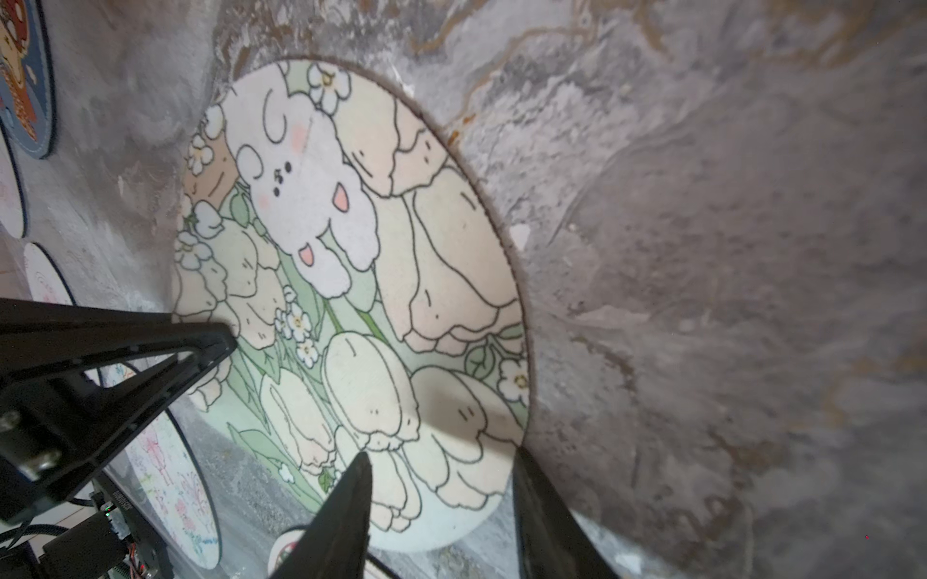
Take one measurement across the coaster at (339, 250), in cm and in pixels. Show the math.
True span ≈ 18.0 cm
Edge pixels: (300, 60), (393, 550)
Apparent span = √((393 - 300)² + (550 - 60)²) = 499 px
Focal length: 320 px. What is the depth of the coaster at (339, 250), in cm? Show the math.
Depth = focal length · true span / apparent span = 320 · 18.0 / 499 = 11.5 cm
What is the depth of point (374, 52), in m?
0.09
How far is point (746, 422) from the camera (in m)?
0.07
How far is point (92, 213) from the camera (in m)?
0.23
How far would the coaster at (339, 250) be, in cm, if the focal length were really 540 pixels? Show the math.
Depth = focal length · true span / apparent span = 540 · 18.0 / 499 = 19.5 cm
